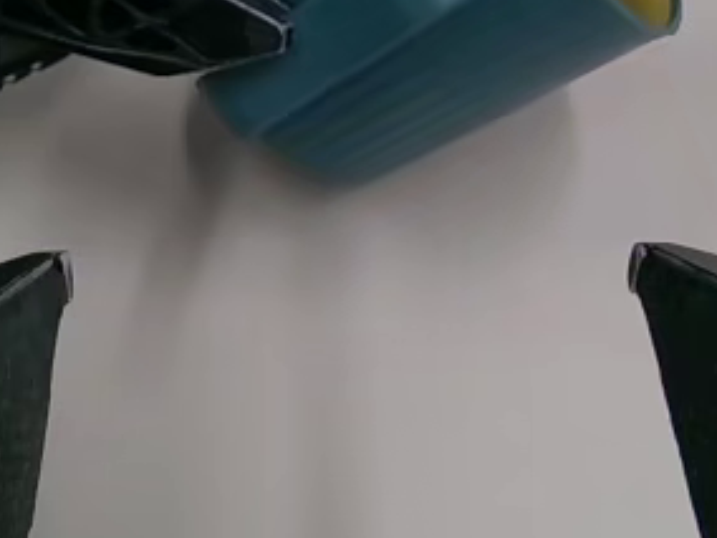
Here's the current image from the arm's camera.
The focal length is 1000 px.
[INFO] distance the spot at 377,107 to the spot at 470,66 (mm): 23
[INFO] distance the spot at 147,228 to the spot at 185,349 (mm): 36
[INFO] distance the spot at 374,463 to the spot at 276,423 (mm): 26
